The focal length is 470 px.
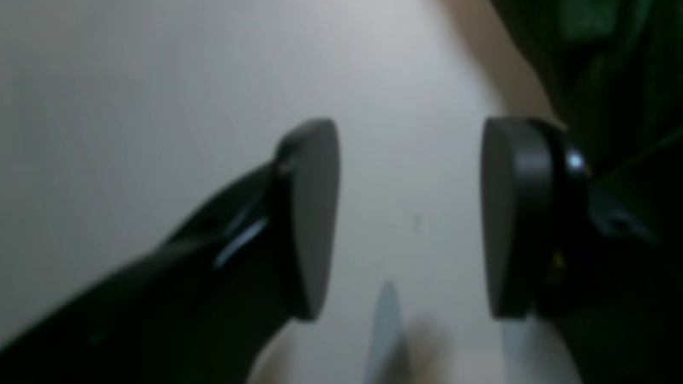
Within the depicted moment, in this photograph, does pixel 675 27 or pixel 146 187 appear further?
pixel 146 187

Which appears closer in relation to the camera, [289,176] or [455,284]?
[289,176]

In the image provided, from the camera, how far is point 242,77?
0.510 feet

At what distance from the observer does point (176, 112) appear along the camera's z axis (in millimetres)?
160

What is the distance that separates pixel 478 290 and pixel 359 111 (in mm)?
64

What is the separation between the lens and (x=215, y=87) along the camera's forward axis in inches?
6.20

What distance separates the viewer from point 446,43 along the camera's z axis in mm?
139

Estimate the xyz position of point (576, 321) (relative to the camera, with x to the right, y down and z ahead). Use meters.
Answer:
(0.043, 0.024, 0.080)

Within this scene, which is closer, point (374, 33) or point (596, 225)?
point (596, 225)

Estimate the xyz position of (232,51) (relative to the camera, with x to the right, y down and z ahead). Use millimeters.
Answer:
(-34, -45, 158)

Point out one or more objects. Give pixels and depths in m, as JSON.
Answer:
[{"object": "worktop", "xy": [82, 52], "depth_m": 0.171}]

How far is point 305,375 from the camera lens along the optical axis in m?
0.137

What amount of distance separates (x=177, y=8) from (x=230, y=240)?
0.385 feet

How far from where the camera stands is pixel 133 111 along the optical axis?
0.537ft

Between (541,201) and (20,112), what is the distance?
17.3cm

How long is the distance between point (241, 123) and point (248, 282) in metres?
0.082

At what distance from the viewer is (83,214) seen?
6.41 inches

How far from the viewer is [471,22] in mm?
138
